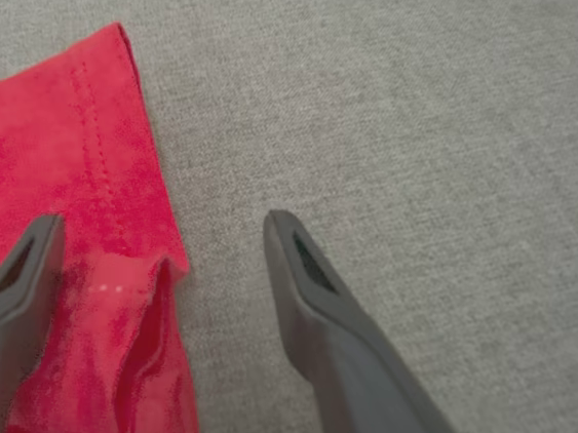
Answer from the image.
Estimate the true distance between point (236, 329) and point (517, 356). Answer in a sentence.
Point (236, 329) and point (517, 356) are 5.7cm apart.

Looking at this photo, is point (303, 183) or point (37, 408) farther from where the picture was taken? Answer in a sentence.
Of point (303, 183) and point (37, 408), the one farther from the camera is point (303, 183).

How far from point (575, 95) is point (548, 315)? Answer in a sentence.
Measured in 3D, the distance from point (548, 315) to point (575, 95) is 6.9cm.

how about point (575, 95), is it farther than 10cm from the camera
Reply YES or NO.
YES

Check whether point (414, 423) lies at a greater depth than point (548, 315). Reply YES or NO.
NO

